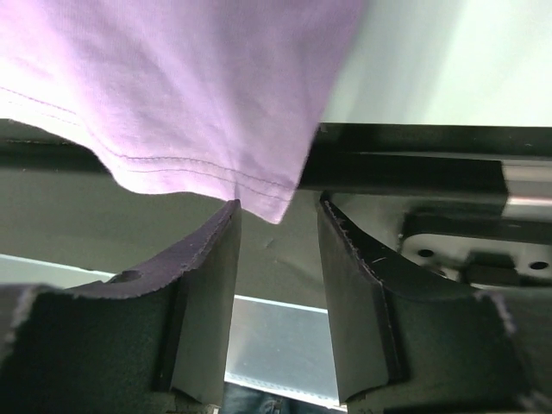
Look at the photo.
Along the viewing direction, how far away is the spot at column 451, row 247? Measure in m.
Around 0.127m.
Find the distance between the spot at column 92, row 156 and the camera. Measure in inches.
6.3in, roughly.
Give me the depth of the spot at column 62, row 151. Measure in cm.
It's about 16.6cm away.
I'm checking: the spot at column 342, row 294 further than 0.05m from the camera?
yes
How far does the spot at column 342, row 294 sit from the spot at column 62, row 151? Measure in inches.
I'd say 6.0in.
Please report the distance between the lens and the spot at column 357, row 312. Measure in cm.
8.8cm, roughly.
